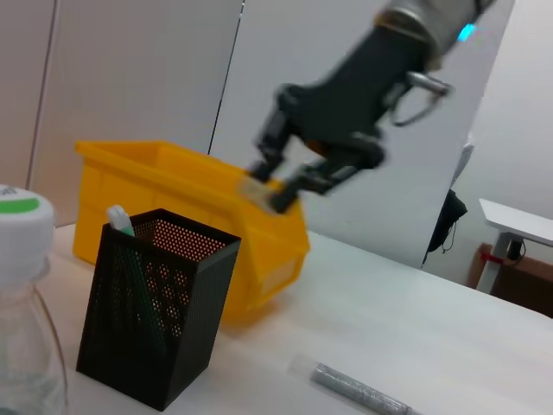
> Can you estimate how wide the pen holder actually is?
10 cm.
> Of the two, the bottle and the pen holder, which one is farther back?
The pen holder.
